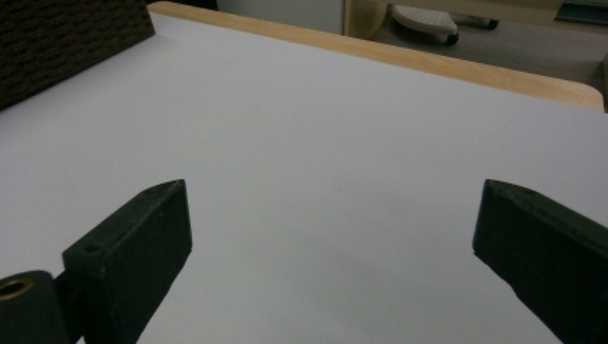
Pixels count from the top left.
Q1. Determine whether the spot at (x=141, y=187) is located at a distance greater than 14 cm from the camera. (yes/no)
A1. yes

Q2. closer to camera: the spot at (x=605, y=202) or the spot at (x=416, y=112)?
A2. spot at (x=605, y=202)

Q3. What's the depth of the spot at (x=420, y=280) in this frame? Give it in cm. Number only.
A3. 20.5

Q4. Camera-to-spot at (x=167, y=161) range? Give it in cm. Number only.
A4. 29.6

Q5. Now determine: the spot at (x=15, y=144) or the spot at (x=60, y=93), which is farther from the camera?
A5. spot at (x=60, y=93)

